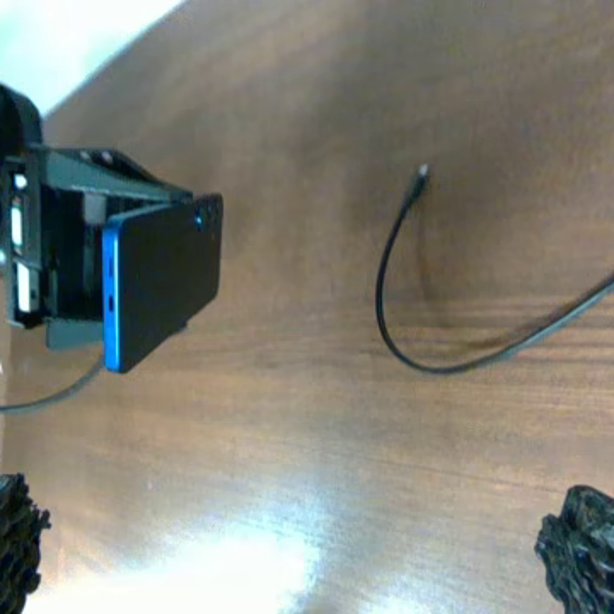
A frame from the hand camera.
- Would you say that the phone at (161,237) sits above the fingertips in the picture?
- Yes
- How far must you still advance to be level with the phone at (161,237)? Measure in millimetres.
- 206mm
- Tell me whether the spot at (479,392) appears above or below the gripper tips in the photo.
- Above
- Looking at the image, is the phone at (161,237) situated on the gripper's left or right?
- Left
